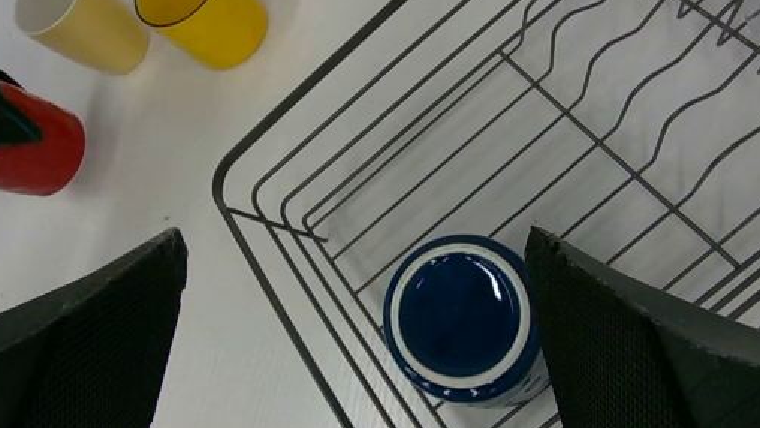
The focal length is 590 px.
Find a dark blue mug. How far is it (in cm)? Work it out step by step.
Location: (460, 326)
Opposite edges: (441, 238), (477, 405)
Size in the image = sqrt((477 - 441)^2 + (405 - 238)^2) = 171 px
Physical size: about 8.2 cm
Distance = focal length * physical size / size in the image = 590 * 8.2 / 171 = 28.3 cm
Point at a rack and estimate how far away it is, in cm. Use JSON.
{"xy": [606, 107], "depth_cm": 40.4}
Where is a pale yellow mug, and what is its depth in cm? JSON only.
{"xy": [78, 35], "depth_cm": 52.1}
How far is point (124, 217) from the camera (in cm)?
53.1
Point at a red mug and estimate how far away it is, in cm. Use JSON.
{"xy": [41, 166], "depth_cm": 48.4}
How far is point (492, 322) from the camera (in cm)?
28.2
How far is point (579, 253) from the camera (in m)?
0.12
